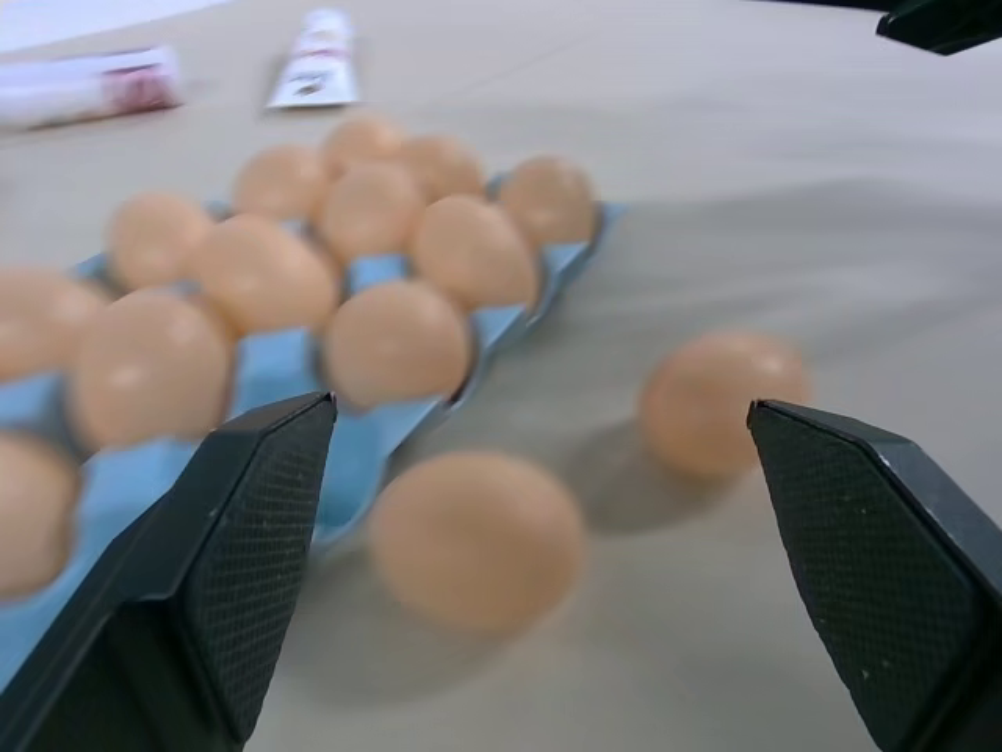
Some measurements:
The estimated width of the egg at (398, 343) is 4.1 centimetres.
